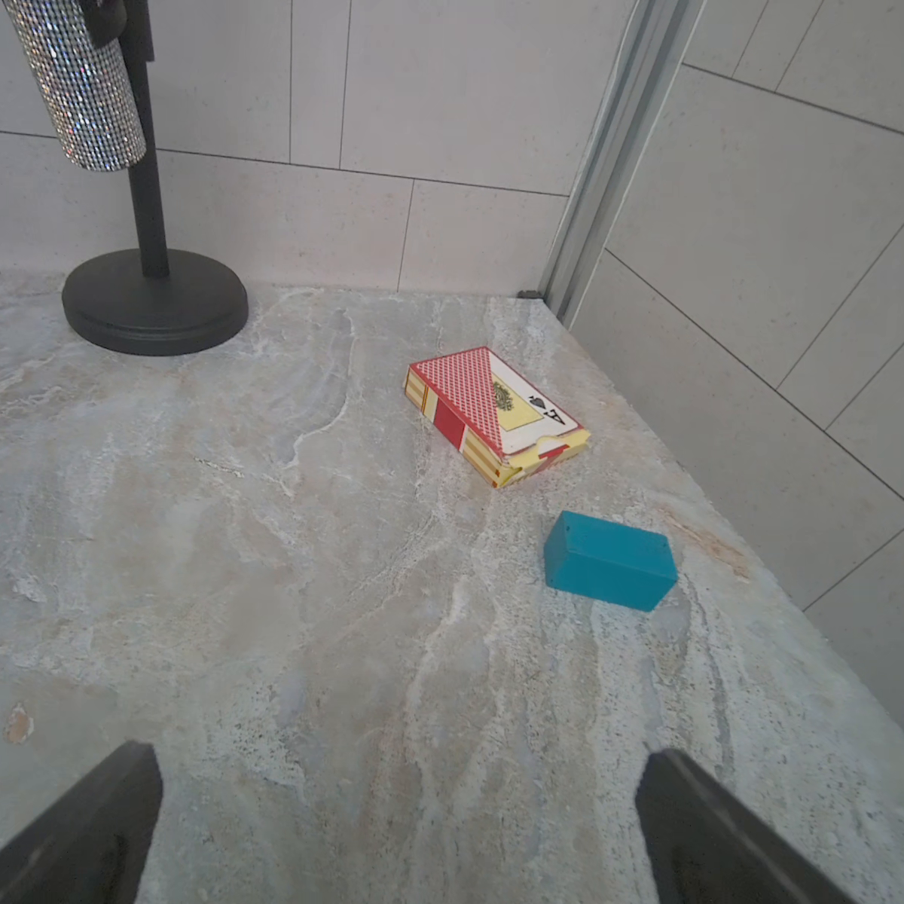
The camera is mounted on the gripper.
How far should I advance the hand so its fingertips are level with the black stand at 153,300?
11.2 inches.
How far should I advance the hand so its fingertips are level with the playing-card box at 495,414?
9.0 inches.
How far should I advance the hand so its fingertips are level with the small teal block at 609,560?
5.1 inches.
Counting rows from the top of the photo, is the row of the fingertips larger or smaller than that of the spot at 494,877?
Smaller.
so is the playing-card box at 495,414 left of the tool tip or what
No.
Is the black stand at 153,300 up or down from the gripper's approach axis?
Up.
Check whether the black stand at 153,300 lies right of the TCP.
No.
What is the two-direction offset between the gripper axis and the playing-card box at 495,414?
2.1 inches right, then 1.0 inches down.
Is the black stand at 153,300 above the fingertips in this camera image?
Yes.
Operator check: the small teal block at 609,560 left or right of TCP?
Right.
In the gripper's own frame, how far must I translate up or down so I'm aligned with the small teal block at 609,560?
2.1 inches down.
